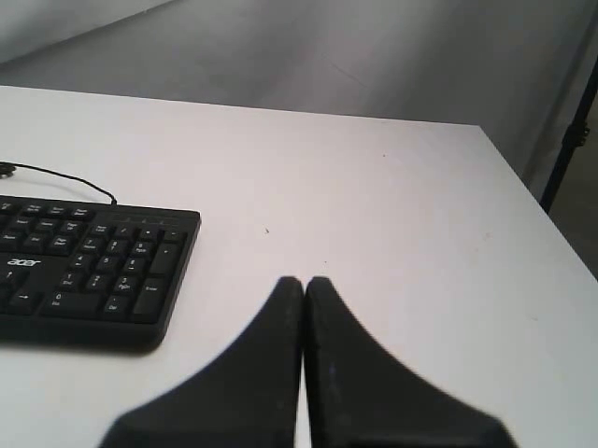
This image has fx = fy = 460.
Query: right shift needed to reach the keyboard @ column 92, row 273? Reply YES or NO.
Result: NO
Query: What is the distance between the camera and the keyboard (centimetres)?
Result: 33.9 cm
